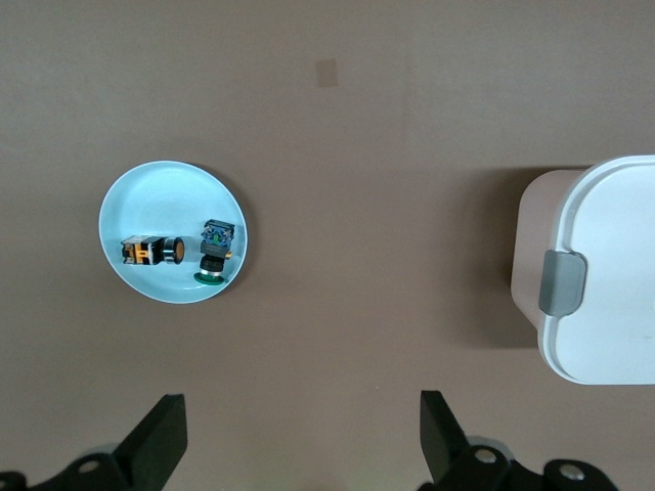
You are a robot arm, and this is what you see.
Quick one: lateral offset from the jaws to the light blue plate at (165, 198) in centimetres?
20 centimeters left
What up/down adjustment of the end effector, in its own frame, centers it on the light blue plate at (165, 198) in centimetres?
10 centimeters up
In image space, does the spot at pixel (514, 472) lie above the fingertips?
no
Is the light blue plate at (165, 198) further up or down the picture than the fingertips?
up
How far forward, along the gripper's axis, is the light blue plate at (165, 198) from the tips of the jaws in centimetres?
35 centimeters
